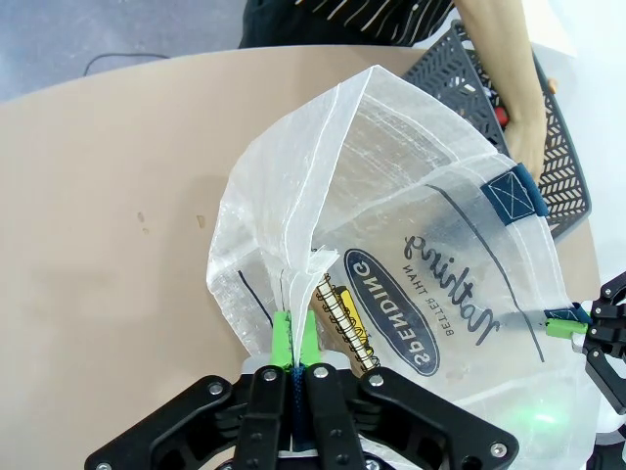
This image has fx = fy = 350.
(1) Range to the surface at (132,28)?
Solution: 117.1 centimetres
(2) The surface at (205,144) from the surface at (132,28), distance?
Solution: 138.2 centimetres
(3) Which is nearer in depth, the surface at (110,352) or the surface at (156,35)?
Solution: The surface at (110,352)
(4) How far does the surface at (205,144) lie from the point of view of this shot?
Solution: 34.6 centimetres
(5) How far from the camera would you say the surface at (191,118) is?
Solution: 34.2 centimetres
(6) Tell me: the surface at (73,34) or the surface at (454,427), which is nearer the camera?
Solution: The surface at (454,427)
(7) So how far is the surface at (156,35) from the surface at (191,118)?
Solution: 130.9 centimetres
